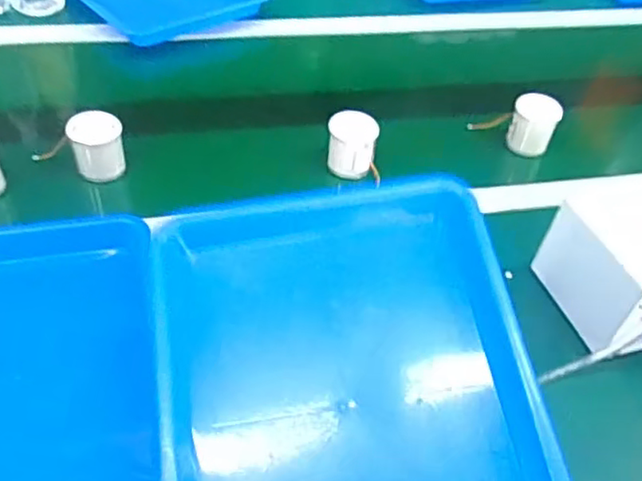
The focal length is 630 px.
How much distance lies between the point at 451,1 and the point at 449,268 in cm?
80.1

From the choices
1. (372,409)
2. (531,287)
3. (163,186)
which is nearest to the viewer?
(372,409)

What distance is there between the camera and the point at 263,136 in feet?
2.660

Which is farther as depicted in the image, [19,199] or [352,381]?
[19,199]

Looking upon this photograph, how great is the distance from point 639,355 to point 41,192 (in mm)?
664

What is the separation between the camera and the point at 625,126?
1688mm

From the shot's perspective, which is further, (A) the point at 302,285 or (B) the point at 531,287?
(B) the point at 531,287

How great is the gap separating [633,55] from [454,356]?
144.3 cm

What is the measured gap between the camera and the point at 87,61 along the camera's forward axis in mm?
1120

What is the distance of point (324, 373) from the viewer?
0.466m

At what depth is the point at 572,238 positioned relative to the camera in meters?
0.617

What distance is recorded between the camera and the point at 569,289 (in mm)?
625

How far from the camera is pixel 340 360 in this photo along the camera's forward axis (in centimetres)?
47.2

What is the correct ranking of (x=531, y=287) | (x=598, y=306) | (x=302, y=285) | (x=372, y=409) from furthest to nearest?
(x=531, y=287)
(x=598, y=306)
(x=302, y=285)
(x=372, y=409)

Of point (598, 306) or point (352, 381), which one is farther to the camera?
point (598, 306)

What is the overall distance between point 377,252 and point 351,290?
37mm

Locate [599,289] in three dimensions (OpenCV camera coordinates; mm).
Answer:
(260, 48, 586)

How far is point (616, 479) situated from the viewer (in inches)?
24.00

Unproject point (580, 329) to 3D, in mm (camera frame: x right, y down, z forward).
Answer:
(256, 89, 614)

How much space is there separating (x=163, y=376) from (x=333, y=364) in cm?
12.8

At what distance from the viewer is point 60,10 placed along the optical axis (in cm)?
102.4

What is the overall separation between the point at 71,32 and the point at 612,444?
91.8cm

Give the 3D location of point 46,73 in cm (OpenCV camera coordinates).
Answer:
(-44.8, -26.6, 107.6)
